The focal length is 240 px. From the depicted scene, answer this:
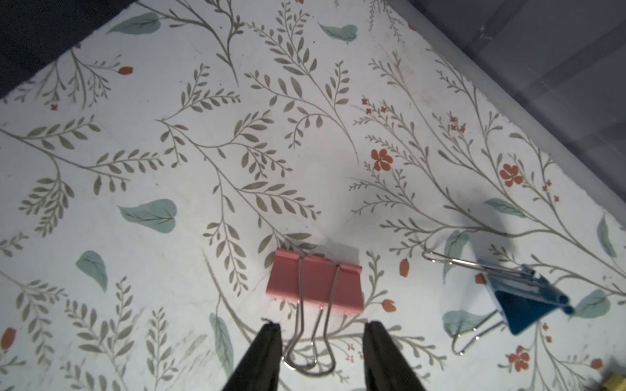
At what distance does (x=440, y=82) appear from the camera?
17.1cm

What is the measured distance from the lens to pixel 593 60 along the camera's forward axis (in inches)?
5.95

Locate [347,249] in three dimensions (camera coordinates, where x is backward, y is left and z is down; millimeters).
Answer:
(-145, -22, 31)

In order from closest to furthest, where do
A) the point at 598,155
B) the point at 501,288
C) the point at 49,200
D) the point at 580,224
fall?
the point at 501,288 < the point at 49,200 < the point at 580,224 < the point at 598,155

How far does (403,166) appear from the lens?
157mm

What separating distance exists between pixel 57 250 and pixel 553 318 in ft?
0.974

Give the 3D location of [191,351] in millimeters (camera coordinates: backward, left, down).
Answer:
(-130, 65, 79)

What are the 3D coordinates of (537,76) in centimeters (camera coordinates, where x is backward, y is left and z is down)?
(-17.8, -17.0, -8.4)

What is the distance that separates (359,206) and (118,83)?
0.166 metres

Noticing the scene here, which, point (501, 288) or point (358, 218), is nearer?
point (501, 288)

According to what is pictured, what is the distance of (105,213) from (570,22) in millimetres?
302

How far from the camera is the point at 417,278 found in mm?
145

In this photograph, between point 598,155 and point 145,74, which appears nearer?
point 145,74

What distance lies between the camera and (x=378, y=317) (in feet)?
0.459

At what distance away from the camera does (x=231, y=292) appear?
137 mm

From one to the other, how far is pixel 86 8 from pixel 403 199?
258mm

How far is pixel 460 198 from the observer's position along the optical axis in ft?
0.512

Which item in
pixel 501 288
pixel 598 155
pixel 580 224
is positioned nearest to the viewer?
pixel 501 288

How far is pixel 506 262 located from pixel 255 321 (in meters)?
0.160

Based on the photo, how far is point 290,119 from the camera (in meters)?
0.157

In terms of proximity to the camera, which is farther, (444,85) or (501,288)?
(444,85)

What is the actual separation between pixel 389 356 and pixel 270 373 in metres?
0.040

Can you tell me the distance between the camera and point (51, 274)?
13.2cm
